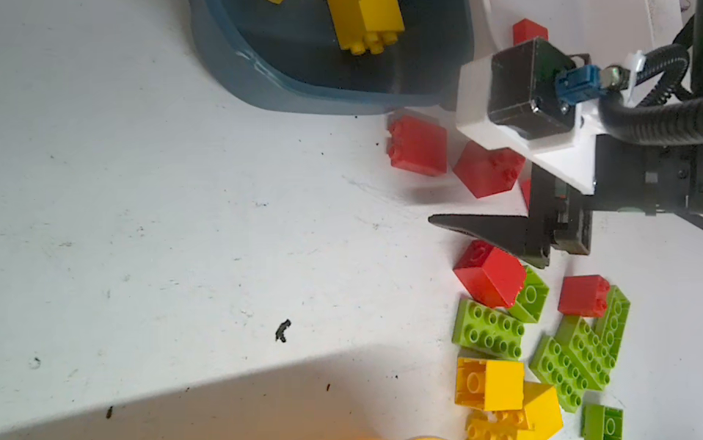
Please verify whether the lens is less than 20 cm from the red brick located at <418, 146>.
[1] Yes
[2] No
2

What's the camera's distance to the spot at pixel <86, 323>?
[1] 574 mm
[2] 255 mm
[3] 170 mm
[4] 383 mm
2

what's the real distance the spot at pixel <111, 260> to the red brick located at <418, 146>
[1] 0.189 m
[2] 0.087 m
1

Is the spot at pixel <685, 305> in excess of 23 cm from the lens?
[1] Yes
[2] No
1

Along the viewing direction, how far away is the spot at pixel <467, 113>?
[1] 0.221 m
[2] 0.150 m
1

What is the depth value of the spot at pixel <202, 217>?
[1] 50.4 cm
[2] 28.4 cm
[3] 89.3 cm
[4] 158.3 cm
2

